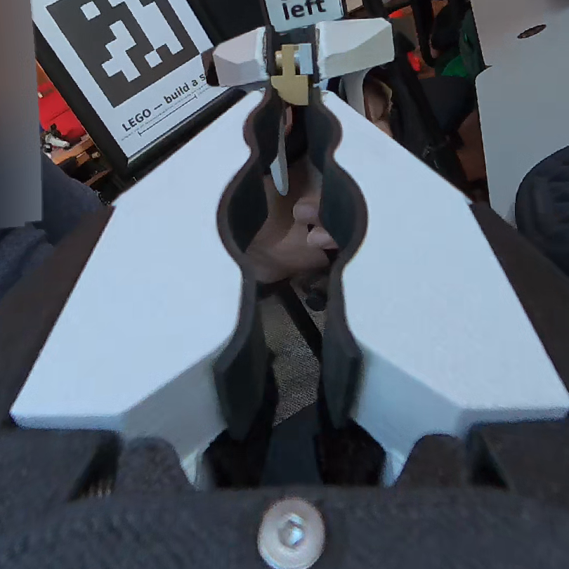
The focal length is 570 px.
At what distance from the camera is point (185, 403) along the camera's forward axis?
74 millimetres

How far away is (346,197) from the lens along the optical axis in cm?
9.9

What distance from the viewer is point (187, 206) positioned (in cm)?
9.4

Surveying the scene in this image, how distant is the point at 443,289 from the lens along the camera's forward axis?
0.266 feet

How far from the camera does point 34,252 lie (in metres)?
0.302

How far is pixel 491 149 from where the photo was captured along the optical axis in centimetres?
42.7

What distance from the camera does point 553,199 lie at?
0.302 m

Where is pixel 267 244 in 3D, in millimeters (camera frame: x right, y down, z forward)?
(-8, -26, 294)

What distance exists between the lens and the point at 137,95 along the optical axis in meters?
0.735

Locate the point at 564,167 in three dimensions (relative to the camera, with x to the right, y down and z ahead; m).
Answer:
(0.166, -0.073, 0.322)

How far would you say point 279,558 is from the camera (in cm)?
6.0
